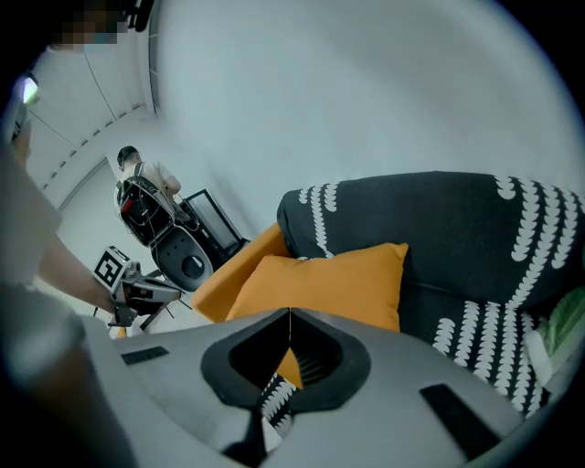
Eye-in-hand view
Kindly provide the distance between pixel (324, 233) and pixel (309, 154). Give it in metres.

0.287 metres

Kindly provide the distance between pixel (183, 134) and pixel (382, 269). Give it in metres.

2.065 metres

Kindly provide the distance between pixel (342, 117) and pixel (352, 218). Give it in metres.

0.288 metres

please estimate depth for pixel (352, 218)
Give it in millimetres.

394 millimetres

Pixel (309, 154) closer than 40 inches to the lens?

yes

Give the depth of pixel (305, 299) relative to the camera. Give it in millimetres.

278 millimetres

